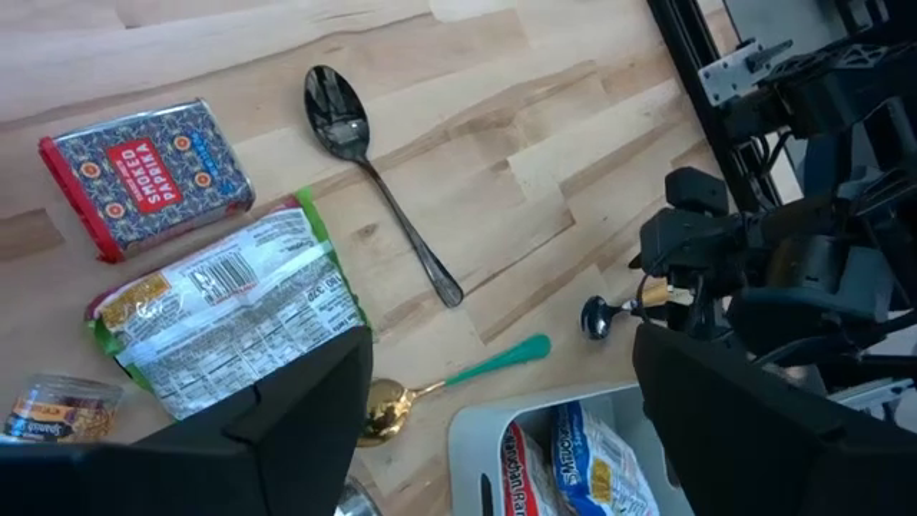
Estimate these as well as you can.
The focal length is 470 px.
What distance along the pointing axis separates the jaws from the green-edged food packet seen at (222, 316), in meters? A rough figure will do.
approximately 0.13 m
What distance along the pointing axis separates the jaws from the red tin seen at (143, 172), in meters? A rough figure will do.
approximately 0.15 m
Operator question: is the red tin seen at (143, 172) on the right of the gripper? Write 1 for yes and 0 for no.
0
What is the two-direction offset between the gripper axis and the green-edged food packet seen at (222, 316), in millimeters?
left 143 mm; down 60 mm
